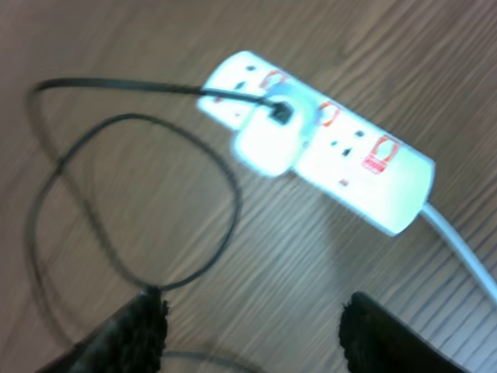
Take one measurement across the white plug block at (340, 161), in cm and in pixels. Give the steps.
True size ≈ 20.8 cm
Edge pixels: (206, 83), (421, 209)
Apparent size = √((421 − 206)² + (209 − 83)²) = 249 px
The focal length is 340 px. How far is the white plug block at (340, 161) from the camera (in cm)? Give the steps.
Depth = focal length × true size / apparent size = 340 × 20.8 / 249 = 28.4 cm
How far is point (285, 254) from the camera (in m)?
0.307
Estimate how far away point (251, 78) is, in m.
0.289
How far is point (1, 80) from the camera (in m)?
0.384
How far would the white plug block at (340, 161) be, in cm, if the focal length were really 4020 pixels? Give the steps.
Depth = focal length × true size / apparent size = 4020 × 20.8 / 249 = 335.8 cm
